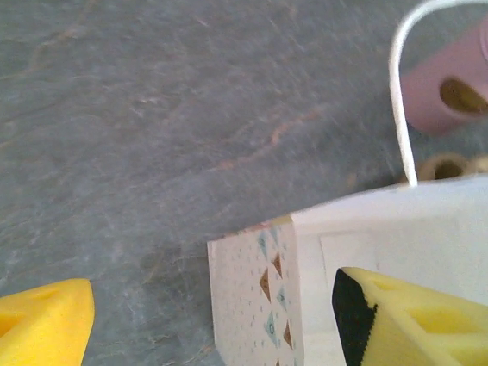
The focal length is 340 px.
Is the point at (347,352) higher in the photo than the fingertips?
No.
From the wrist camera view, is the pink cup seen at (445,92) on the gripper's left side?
No
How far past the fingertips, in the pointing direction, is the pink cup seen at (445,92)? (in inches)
It's 13 in.
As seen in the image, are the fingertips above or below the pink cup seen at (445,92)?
In the image, the fingertips are below the pink cup seen at (445,92).
